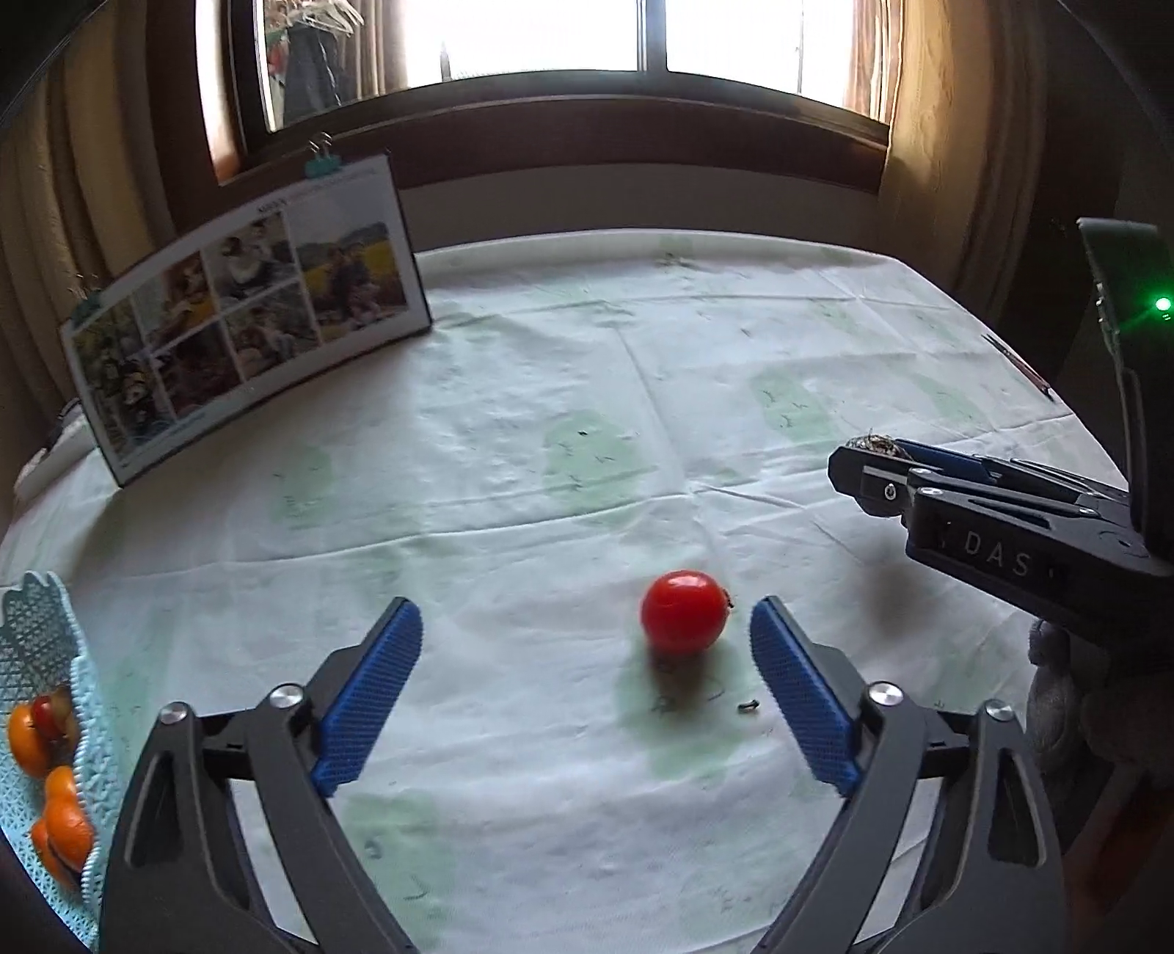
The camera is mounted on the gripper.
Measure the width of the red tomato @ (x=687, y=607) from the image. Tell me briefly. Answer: Around 1.1 inches across.
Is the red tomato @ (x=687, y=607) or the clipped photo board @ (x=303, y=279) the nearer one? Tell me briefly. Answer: Should be the red tomato.
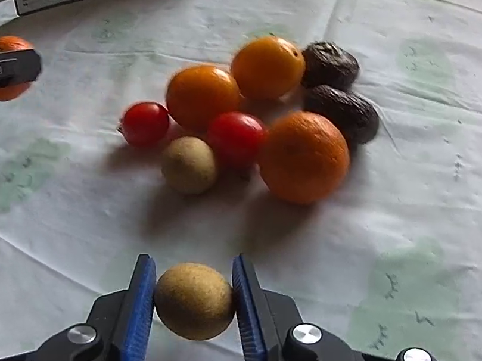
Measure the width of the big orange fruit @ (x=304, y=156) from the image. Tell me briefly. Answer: Around 1.5 inches across.
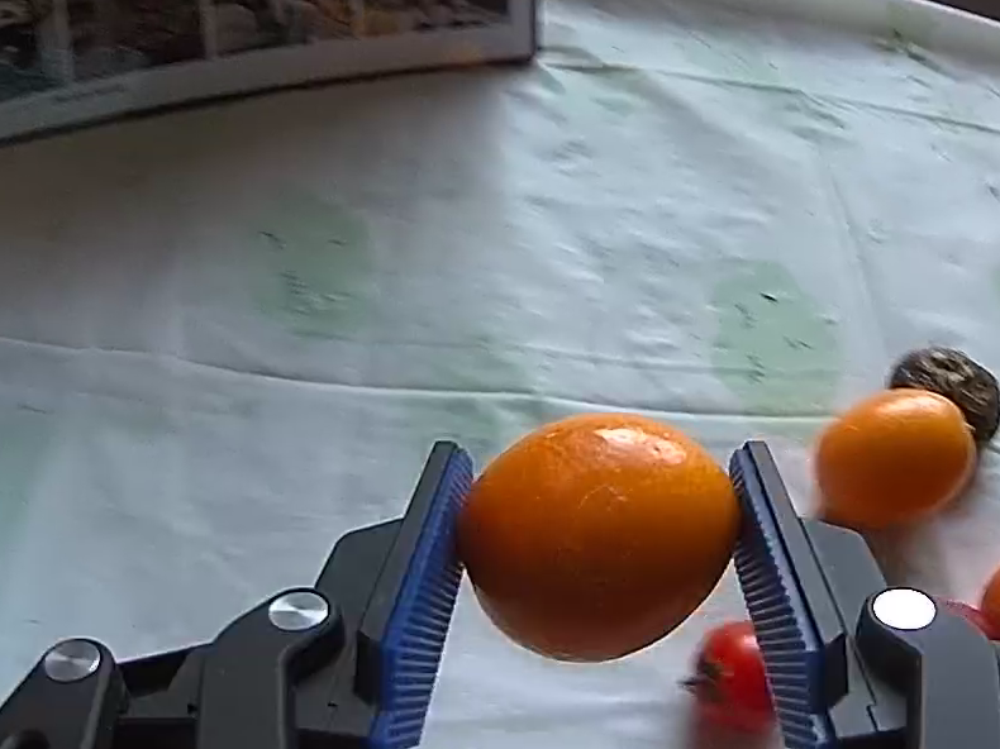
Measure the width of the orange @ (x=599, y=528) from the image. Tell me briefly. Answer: Around 1.6 inches across.
